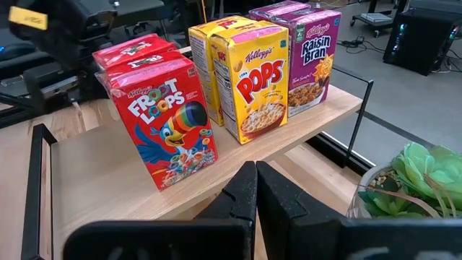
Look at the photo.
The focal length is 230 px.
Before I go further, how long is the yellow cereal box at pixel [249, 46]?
approx. 0.125 m
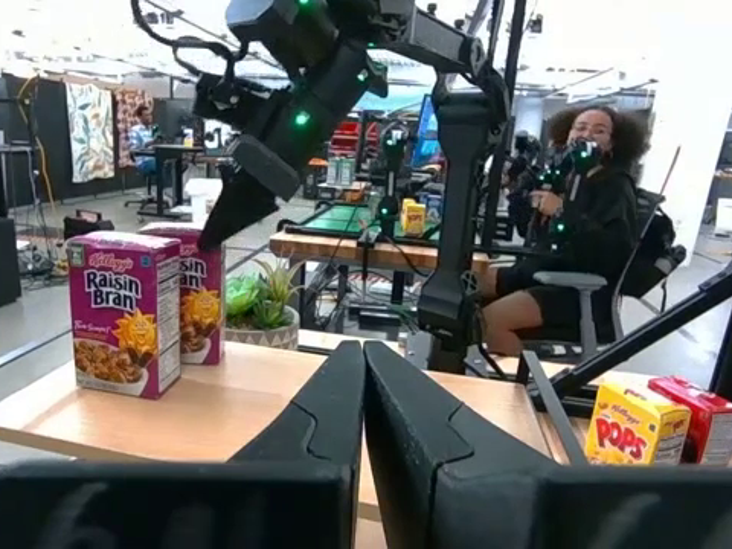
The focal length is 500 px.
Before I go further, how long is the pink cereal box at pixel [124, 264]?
approx. 0.125 m
